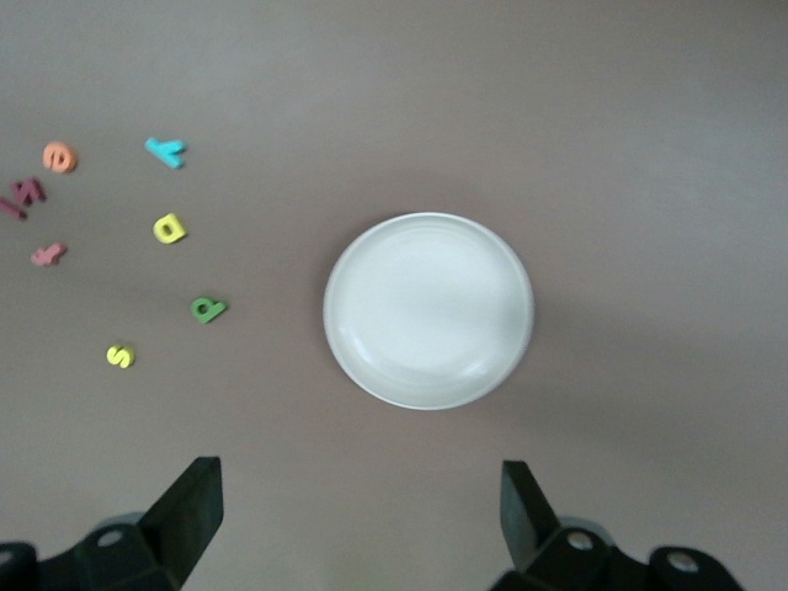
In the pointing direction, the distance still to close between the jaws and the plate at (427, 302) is 319 millimetres.
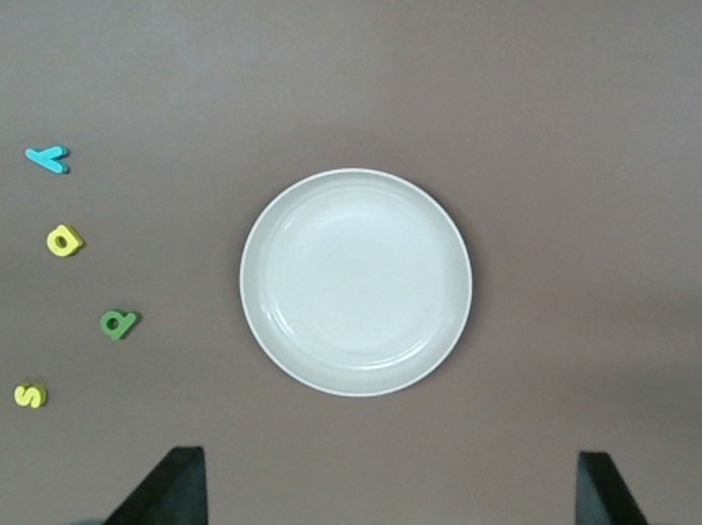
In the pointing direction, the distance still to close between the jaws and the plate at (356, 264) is 395 millimetres.
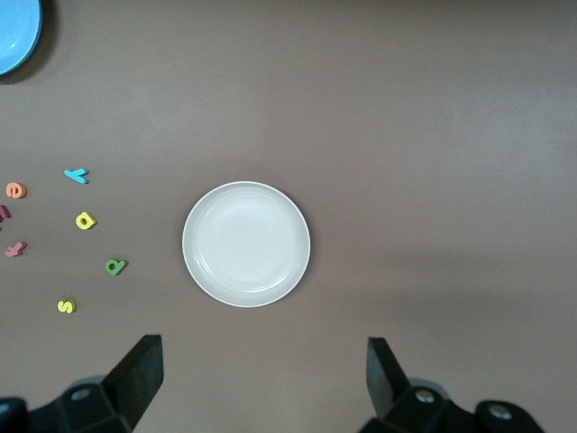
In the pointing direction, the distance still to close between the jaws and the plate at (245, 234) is 396 millimetres.
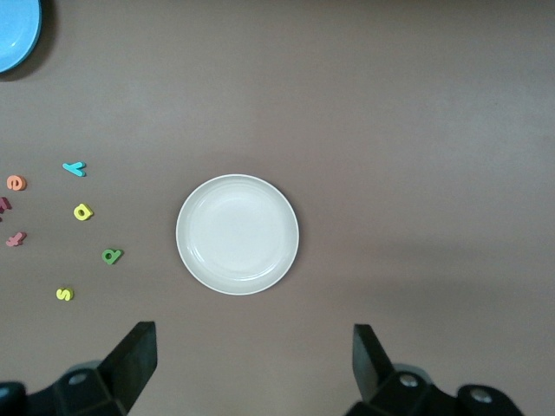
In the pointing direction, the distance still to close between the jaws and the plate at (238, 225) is 397 millimetres.
